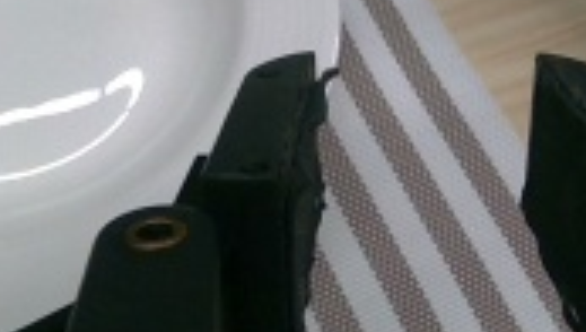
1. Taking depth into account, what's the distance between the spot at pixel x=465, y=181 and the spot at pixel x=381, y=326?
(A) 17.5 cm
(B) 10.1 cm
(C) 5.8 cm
(C)
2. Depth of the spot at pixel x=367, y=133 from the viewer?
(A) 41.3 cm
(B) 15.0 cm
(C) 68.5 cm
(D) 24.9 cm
(D)
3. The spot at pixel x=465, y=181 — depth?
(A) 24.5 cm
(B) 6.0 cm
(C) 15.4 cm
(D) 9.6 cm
(A)
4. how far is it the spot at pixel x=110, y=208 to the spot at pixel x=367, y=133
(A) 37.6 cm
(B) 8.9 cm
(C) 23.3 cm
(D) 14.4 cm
(B)
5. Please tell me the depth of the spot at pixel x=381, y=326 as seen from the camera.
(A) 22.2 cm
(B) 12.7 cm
(A)
